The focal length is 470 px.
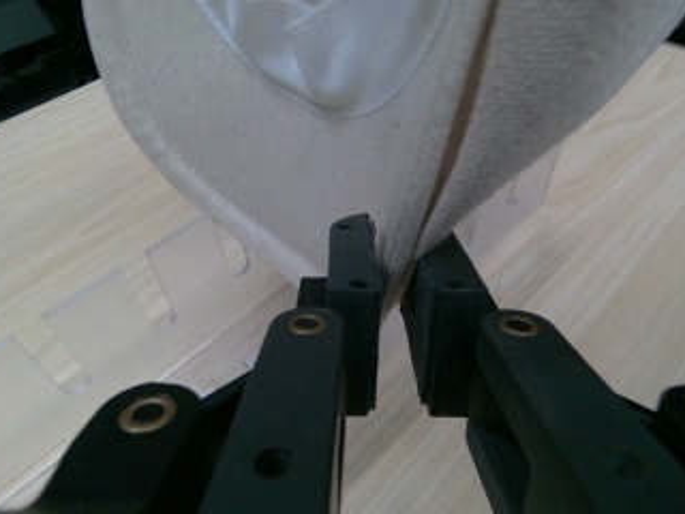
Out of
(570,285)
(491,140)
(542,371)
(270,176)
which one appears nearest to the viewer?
(542,371)

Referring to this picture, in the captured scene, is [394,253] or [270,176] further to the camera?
[270,176]

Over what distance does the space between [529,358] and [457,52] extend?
1.97 inches

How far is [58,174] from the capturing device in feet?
1.040

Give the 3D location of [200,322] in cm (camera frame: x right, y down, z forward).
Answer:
(-6.5, 3.0, 21.4)

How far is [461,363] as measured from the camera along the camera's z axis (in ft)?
0.281

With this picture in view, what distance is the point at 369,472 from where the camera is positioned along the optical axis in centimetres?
18.0

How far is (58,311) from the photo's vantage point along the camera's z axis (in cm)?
16.1

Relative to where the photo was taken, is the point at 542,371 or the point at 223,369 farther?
the point at 223,369

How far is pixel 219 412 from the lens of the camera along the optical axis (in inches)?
2.72

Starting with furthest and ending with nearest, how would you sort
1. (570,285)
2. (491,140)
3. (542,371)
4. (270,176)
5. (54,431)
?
(570,285)
(54,431)
(270,176)
(491,140)
(542,371)

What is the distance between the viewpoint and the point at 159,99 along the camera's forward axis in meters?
0.165

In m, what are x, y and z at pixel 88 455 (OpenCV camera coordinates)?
(-0.029, 0.023, 0.054)

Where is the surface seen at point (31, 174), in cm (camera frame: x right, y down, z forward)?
(-21.1, -5.6, 32.0)

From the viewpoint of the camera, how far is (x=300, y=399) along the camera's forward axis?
0.060 meters

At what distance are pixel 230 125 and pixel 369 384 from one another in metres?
0.113

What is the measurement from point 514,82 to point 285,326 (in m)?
0.057

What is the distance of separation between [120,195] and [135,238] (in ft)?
0.140

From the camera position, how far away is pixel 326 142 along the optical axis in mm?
143

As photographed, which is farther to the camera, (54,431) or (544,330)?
(54,431)

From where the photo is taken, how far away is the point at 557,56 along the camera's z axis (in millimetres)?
77

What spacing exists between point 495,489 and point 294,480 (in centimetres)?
3.9
